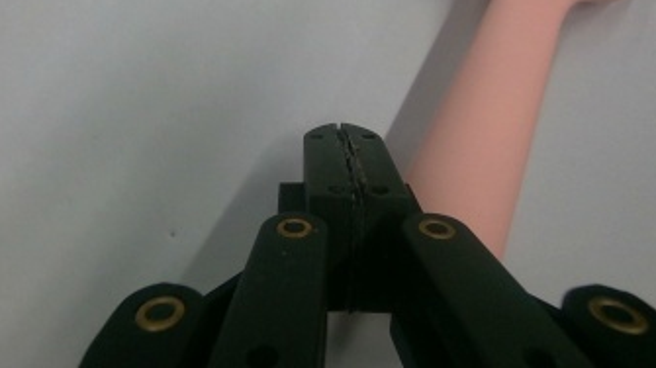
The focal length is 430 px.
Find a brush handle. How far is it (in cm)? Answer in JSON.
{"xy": [470, 161], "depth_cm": 9.4}
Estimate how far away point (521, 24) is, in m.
0.107
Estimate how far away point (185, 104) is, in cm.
13.1
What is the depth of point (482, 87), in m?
0.111
